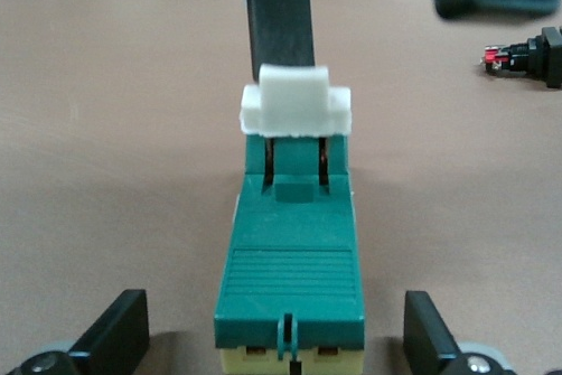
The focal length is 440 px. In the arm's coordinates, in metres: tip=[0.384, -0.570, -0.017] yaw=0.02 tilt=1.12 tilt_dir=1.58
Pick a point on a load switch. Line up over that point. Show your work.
Load switch: pixel (291, 271)
Spot straight below the gripper: (277, 316)
Gap right in the picture ≈ 0.006 m
Gap up in the picture ≈ -0.012 m, after correcting for the viewing angle (in raw pixels, the point is above the landing spot)
Picture right, in the arm's axes = (cos(yaw), sin(yaw)) = (cos(0.02), sin(0.02)) = (1.000, 0.020)
Picture up, in the arm's axes = (-sin(yaw), cos(yaw)) = (-0.020, 1.000)
Move = gap right · picture right + gap up · picture up = 0.006 · (1.000, 0.020) + (-0.012) · (-0.020, 1.000) = (0.006, -0.012) m
New position = tip + move = (0.384, -0.570) + (0.006, -0.012) = (0.390, -0.582) m
Length of the move = √(0.006² + (-0.012)²) = 0.013 m
Lined up to begin with (within 0.02 m)? 0.013 < 0.02, so yes
